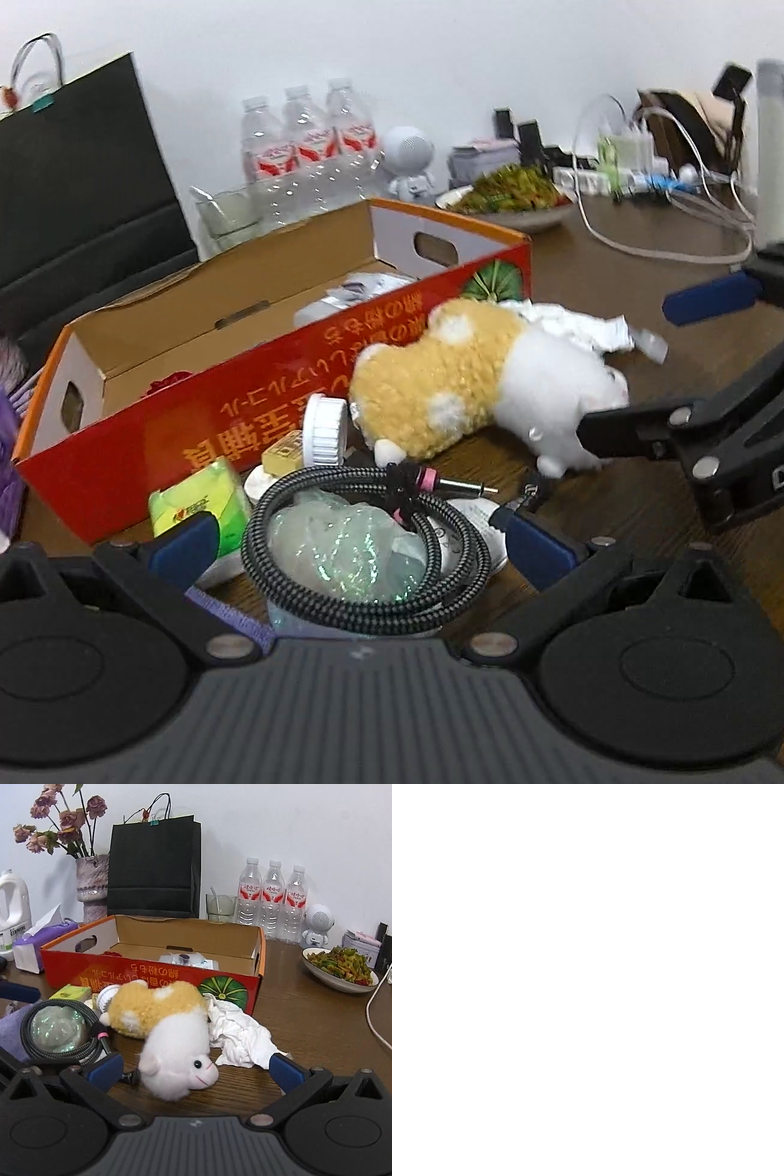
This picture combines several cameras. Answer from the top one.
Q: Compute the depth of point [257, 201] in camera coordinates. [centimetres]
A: 56.8cm
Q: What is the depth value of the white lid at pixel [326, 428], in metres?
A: 0.215m
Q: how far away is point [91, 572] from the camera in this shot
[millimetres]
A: 75mm
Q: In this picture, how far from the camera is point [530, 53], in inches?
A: 26.1in
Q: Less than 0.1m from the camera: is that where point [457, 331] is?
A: No
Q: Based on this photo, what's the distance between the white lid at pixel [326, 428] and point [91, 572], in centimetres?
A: 14.6cm
